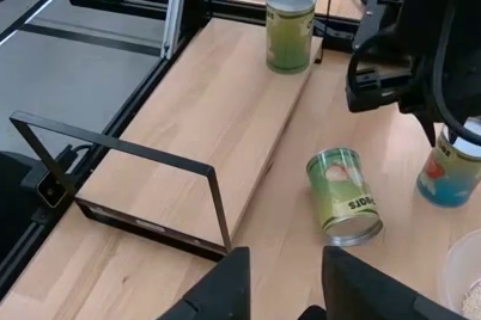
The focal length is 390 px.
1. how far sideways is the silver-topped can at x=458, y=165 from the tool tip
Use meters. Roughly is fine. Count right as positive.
0.22
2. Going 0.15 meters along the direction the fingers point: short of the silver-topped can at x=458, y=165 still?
Yes
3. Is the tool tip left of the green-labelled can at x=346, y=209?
Yes
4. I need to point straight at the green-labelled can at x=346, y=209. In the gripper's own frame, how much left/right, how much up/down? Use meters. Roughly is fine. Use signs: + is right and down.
(0.09, 0.10)
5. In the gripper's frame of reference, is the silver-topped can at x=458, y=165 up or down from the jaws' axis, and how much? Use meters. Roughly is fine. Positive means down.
0.06
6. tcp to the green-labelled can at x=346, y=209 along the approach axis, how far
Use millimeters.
290
